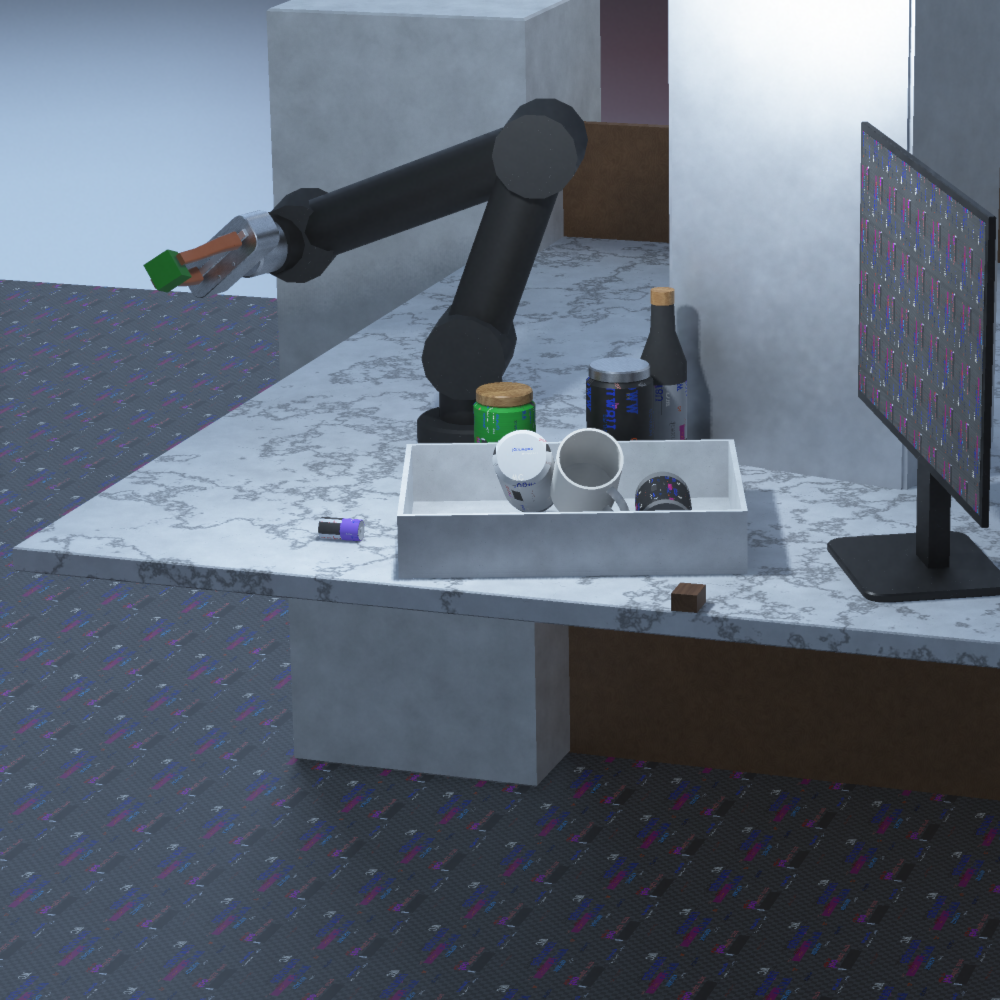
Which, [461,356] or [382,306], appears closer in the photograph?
[461,356]

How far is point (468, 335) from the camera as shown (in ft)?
14.521

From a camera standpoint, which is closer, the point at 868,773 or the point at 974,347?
the point at 974,347

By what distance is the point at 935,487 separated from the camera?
3.929 metres

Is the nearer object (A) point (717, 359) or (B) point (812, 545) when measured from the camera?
(B) point (812, 545)

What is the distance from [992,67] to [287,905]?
181.7 cm

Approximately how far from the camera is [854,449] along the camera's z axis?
431.0 centimetres

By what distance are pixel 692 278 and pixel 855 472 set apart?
0.321 m

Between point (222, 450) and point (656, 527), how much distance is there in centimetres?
77.3

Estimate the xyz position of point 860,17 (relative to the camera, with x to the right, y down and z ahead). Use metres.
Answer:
(0.431, -0.577, 4.154)

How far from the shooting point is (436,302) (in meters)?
5.275

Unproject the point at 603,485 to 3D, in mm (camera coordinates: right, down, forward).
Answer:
(119, -17, 3980)

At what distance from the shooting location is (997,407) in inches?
182.92

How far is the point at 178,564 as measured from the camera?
405.8 cm

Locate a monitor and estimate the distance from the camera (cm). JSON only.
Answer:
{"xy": [925, 370], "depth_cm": 387.7}

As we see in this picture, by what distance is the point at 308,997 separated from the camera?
16.521ft

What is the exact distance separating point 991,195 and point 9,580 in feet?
10.047

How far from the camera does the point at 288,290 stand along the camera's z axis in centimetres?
570.5

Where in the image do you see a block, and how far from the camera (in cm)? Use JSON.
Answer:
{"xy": [688, 597], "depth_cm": 384.8}
